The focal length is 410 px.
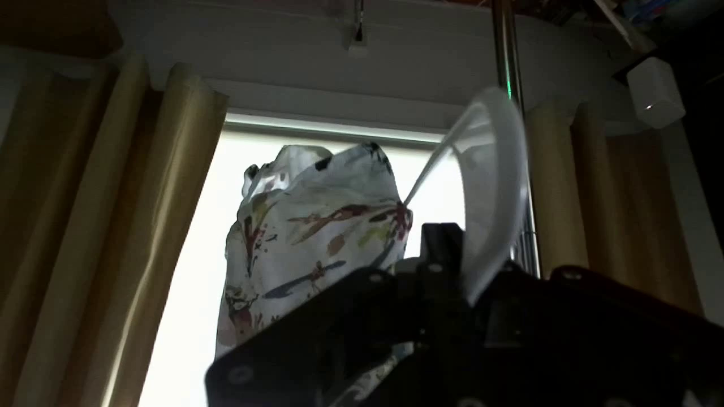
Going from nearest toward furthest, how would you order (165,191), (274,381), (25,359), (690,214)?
(274,381), (25,359), (165,191), (690,214)

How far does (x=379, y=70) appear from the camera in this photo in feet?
5.585

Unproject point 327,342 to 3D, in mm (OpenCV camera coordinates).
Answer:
(-9, 32, 97)

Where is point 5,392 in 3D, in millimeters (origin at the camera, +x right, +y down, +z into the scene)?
(-740, 387, 858)

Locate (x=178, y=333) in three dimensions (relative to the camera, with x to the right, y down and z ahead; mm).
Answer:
(-531, 368, 1182)

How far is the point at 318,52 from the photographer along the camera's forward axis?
169.9 centimetres

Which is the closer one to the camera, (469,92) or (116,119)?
(116,119)

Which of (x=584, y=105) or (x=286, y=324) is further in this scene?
(x=584, y=105)

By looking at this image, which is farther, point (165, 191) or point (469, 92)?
point (469, 92)

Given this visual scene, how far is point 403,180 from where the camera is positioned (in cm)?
154.6

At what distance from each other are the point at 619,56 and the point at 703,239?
104.4 centimetres

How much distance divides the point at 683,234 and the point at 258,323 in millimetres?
1534

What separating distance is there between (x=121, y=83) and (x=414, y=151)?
0.988 meters

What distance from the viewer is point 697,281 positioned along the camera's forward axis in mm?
1308

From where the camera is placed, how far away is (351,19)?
5.898 ft

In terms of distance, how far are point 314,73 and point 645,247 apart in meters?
1.312

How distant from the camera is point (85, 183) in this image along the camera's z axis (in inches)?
40.28

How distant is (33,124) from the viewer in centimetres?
115.4

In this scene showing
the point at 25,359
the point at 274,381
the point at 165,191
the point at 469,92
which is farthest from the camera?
the point at 469,92

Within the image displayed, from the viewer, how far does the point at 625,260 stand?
120.7 centimetres

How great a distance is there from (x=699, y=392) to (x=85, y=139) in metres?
1.358

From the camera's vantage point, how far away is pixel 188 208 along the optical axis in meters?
1.136

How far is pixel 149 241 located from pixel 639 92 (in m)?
1.623
